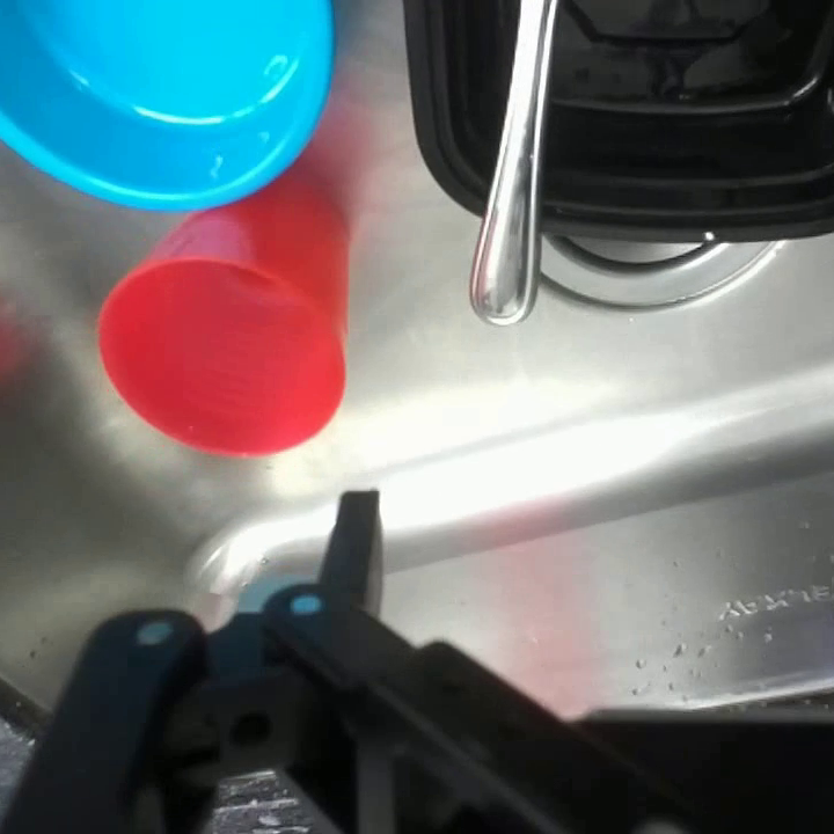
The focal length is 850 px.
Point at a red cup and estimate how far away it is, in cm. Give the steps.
Position in the image: (226, 314)
Edge pixels: (188, 219), (294, 444)
Size in the image = √((294 - 188)² + (444 - 219)²) = 249 px
Actual size ≈ 7.9 cm
Distance from the camera = focal length · actual size / size in the image = 850 · 7.9 / 249 = 27.0 cm
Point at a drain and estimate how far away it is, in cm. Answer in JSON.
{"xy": [638, 276], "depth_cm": 33.1}
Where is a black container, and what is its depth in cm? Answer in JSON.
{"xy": [762, 146], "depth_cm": 25.1}
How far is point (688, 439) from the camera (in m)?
0.359
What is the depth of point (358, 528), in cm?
13.9
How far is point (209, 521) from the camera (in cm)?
41.7
